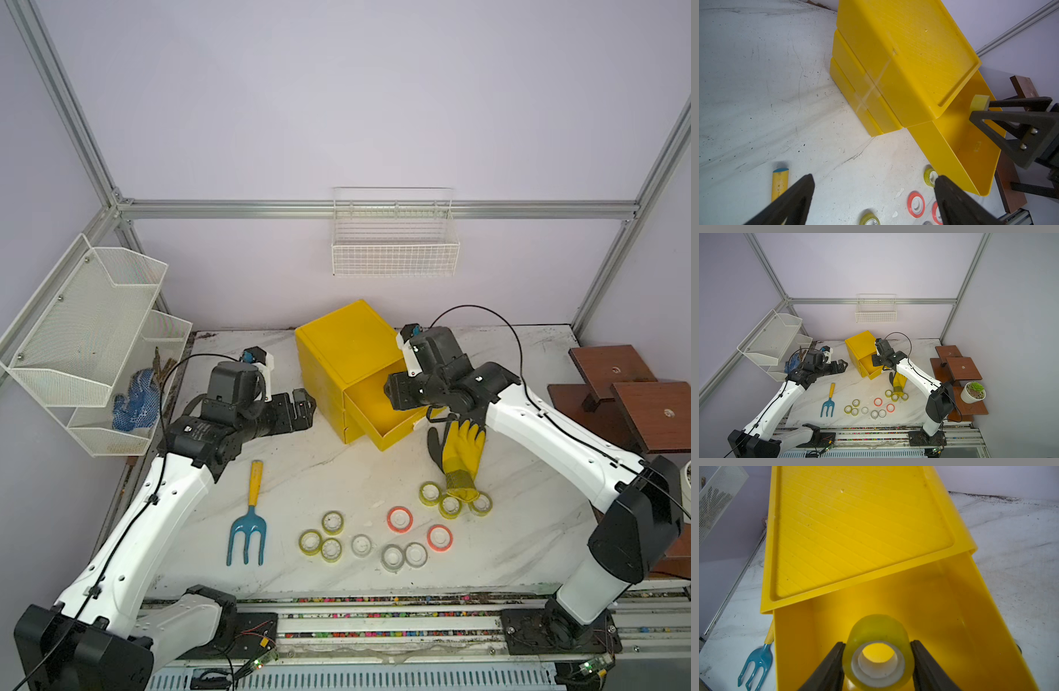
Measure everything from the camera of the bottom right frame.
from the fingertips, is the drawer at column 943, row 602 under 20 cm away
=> Yes.
